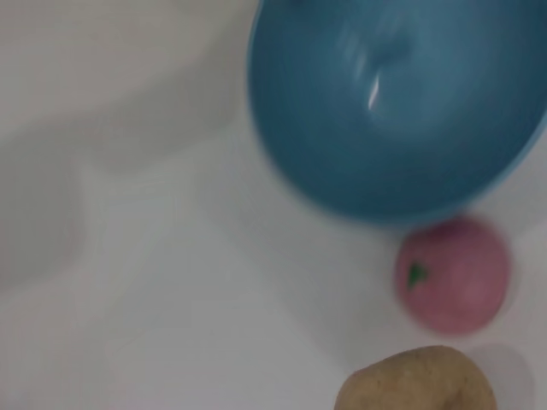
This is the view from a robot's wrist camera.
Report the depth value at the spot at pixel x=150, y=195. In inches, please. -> 14.6
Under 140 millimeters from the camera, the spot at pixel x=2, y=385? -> no
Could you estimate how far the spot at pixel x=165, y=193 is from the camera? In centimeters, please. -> 37.0
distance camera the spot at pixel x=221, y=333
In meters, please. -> 0.328
